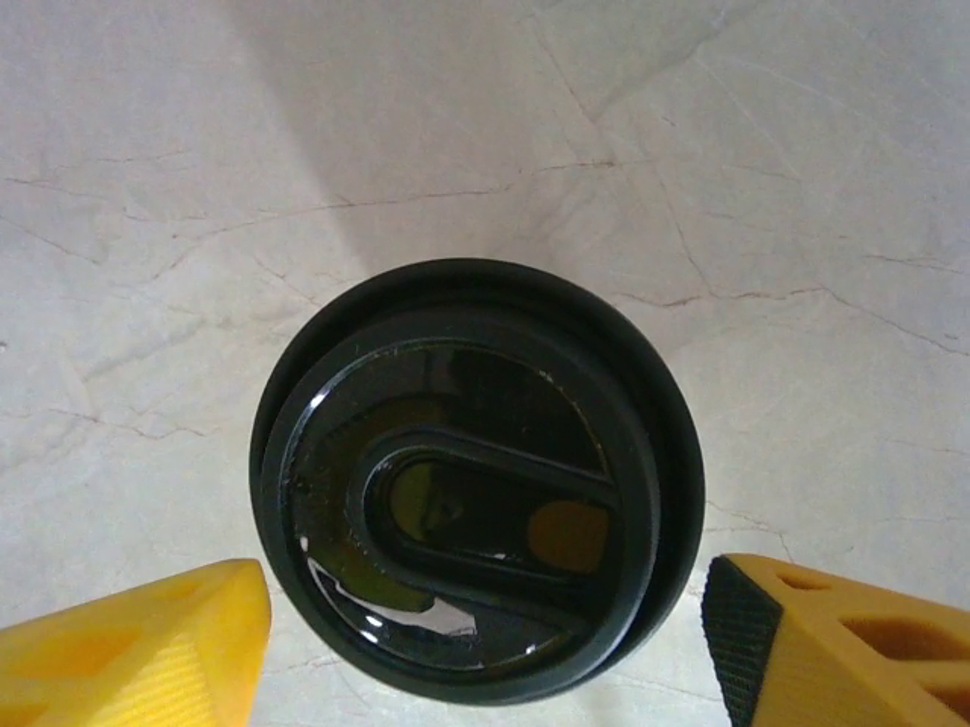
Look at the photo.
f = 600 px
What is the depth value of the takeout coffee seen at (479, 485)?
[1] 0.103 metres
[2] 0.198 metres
[1] 0.103 metres
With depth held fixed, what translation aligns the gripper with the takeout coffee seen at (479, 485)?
0.001 metres left and 0.009 metres up
